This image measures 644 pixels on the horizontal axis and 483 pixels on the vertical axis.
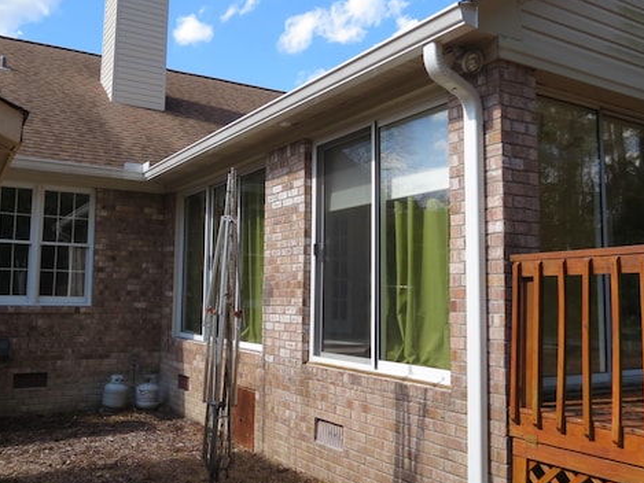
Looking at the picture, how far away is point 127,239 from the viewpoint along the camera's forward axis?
8478 millimetres

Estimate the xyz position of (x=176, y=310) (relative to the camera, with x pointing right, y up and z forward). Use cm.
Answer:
(-195, -93, 833)

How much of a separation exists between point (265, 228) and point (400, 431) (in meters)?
2.55

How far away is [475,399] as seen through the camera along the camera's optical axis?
12.4ft

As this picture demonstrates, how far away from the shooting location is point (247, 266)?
675cm

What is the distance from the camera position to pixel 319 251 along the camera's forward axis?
5542mm

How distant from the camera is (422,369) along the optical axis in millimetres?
4408

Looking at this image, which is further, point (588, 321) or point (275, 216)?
point (275, 216)

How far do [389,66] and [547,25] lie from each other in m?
1.03

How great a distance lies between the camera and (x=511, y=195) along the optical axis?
3.83 meters

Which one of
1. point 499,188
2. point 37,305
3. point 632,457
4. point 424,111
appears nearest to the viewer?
point 632,457

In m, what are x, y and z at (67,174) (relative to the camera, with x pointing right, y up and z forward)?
(-3.20, 0.84, 7.76)

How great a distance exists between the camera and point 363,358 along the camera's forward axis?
4.96m

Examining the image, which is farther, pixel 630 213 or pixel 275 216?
pixel 275 216

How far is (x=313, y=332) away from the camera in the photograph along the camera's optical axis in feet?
18.0

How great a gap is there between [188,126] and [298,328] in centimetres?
616

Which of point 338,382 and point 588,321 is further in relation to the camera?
point 338,382

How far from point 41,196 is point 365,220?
16.5 ft

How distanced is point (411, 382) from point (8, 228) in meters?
5.86

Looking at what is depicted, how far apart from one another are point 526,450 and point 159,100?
9322 millimetres

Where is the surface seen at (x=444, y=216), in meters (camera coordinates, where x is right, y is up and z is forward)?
(0.82, 0.17, 4.32)

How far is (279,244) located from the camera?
595cm

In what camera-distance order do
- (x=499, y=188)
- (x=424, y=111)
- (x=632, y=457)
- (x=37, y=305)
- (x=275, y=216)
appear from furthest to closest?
(x=37, y=305) → (x=275, y=216) → (x=424, y=111) → (x=499, y=188) → (x=632, y=457)
